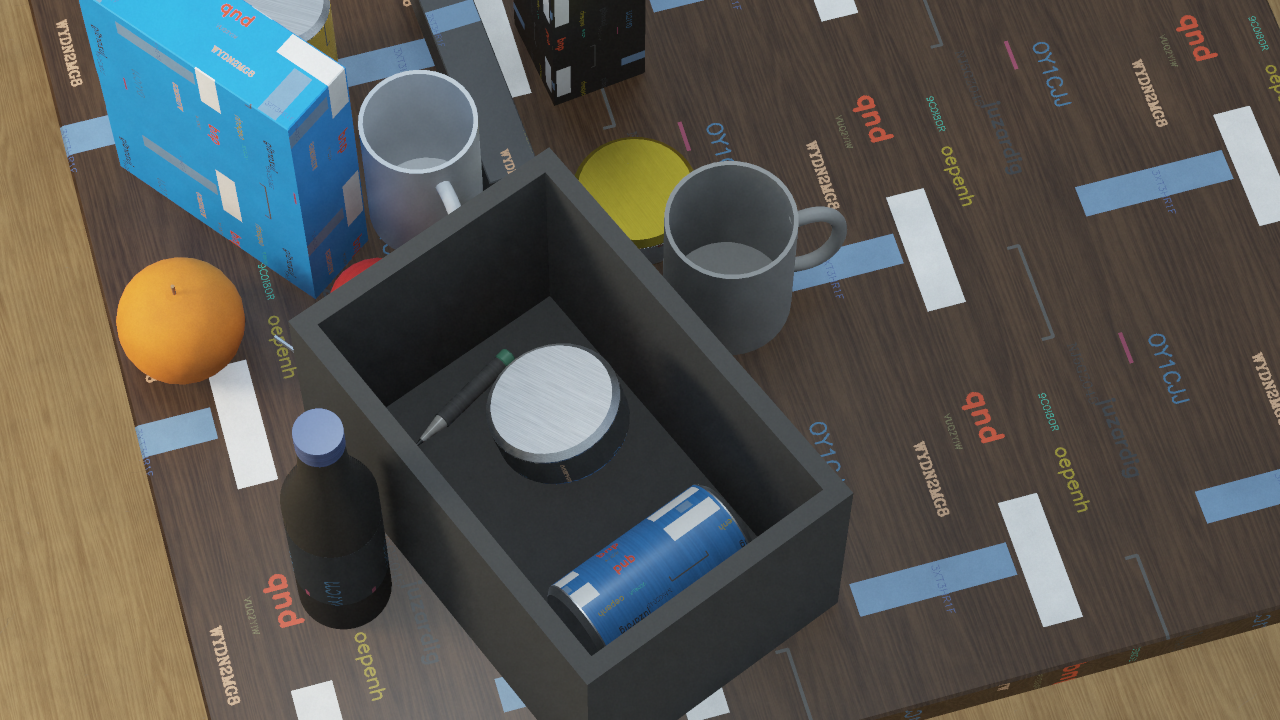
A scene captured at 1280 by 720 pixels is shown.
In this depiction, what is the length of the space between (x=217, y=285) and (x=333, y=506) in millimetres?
241

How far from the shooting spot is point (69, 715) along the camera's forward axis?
10.529ft

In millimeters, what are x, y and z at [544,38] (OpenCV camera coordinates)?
(-64, -215, 2375)

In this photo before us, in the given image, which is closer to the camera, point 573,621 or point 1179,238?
point 573,621

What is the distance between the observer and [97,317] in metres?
3.389

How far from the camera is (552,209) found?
2244 mm

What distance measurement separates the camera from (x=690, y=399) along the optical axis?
2233 millimetres

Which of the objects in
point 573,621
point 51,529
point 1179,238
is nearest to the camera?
point 573,621

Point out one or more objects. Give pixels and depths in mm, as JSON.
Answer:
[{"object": "mug", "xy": [419, 139], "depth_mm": 2383}]

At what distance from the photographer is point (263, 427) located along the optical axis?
2.319 m

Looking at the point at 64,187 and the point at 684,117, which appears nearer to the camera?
the point at 684,117

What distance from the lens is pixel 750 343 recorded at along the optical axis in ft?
7.662

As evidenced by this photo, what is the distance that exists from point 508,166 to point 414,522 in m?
0.287

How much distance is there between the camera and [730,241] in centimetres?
237.7

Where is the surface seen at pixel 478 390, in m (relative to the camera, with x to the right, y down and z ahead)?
(-0.106, 0.020, 2.318)

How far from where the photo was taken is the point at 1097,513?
2295 mm

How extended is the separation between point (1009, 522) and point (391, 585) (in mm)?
400

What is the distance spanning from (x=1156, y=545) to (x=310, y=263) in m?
0.579
